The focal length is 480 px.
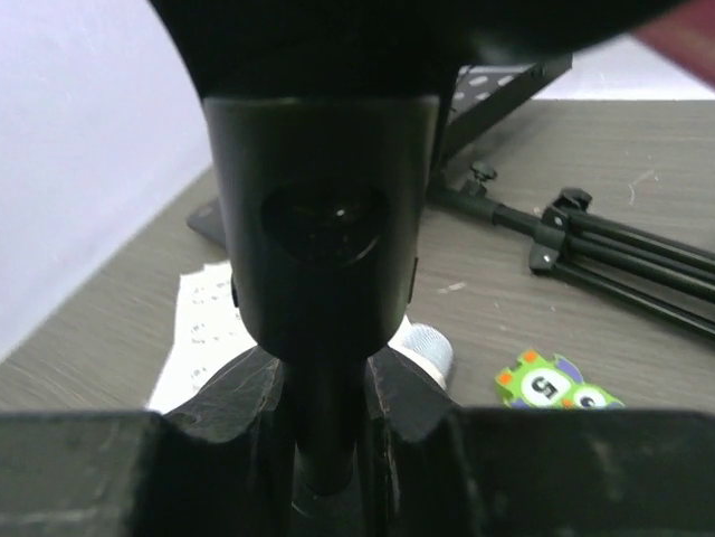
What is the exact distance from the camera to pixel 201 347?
437 millimetres

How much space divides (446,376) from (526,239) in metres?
0.171

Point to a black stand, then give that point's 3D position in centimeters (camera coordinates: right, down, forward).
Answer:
(326, 246), at (-0.4, -0.3, 6.7)

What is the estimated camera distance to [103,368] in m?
0.457

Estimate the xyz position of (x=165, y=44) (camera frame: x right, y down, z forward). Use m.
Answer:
(-0.276, -0.322, 0.682)

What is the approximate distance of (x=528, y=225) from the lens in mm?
415

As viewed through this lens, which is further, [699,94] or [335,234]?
[699,94]

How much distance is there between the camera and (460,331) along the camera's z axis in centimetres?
39.0

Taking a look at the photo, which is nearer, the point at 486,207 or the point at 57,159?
the point at 486,207

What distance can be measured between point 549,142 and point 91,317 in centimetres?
54.2

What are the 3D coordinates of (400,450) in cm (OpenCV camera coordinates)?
(0.6, 2.4, 6.5)

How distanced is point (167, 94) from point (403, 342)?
56.8 centimetres

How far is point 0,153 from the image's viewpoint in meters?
0.535

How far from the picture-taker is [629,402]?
31.8cm

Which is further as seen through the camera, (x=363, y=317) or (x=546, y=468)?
(x=363, y=317)

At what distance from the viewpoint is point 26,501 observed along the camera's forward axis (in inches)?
1.14

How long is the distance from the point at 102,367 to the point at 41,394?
6.3 centimetres

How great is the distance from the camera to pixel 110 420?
35 mm
